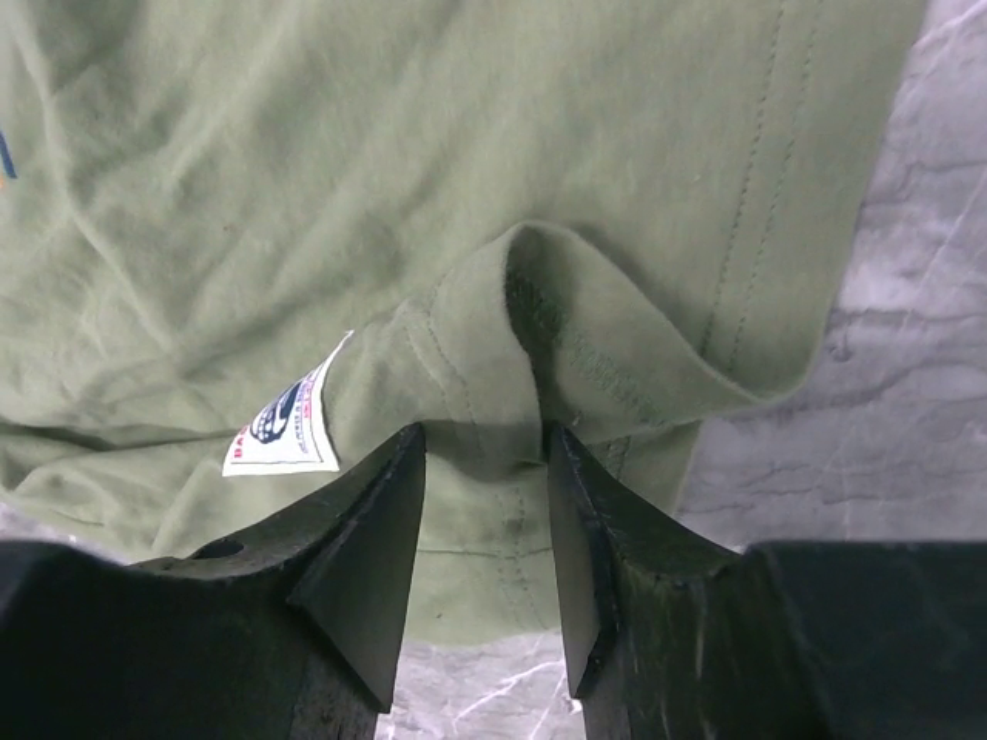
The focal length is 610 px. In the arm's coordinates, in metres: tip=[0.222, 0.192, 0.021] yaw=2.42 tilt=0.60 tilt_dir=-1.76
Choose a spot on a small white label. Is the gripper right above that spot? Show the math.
Small white label: at (286, 440)
Spot straight below the gripper: (484, 442)
Error right in the image ≈ -0.048 m
Error up in the image ≈ -0.001 m
Image right, in the arm's axes = (cos(yaw), sin(yaw)) = (cos(2.42), sin(2.42)) = (-0.751, 0.661)
Image up, in the arm's axes = (-sin(yaw), cos(yaw)) = (-0.661, -0.751)
Move = error right × image right + error up × image up = -0.048 × (-0.751, 0.661) + (-0.001) × (-0.661, -0.751) = (0.037, -0.031) m
Goal = tip + move = (0.222, 0.192) + (0.037, -0.031) = (0.259, 0.161) m
Length of the move = √(0.037² + (-0.031)²) = 0.048 m
Lined up (within 0.02 m)? 0.048 ≥ 0.02, so no
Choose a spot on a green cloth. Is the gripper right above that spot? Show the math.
Green cloth: at (574, 211)
Spot straight below the gripper: (484, 442)
Error right in the image ≈ 0.018 m
Error up in the image ≈ 0.055 m
Image right, in the arm's axes = (cos(yaw), sin(yaw)) = (cos(2.42), sin(2.42)) = (-0.751, 0.661)
Image up, in the arm's axes = (-sin(yaw), cos(yaw)) = (-0.661, -0.751)
Move = error right × image right + error up × image up = 0.018 × (-0.751, 0.661) + 0.055 × (-0.661, -0.751) = (-0.050, -0.029) m
Goal = tip + move = (0.222, 0.192) + (-0.050, -0.029) = (0.172, 0.163) m
Length of the move = √((-0.050)² + (-0.029)²) = 0.058 m
Lined up (within 0.02 m)? 0.058 ≥ 0.02, so no
